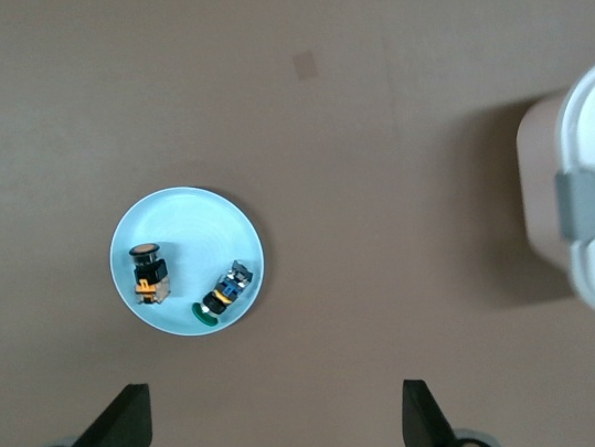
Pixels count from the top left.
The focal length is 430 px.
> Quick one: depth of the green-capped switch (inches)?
19.8
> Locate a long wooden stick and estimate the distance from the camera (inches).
not in view
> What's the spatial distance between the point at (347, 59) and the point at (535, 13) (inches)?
8.7
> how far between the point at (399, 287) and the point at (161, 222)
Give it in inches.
12.0
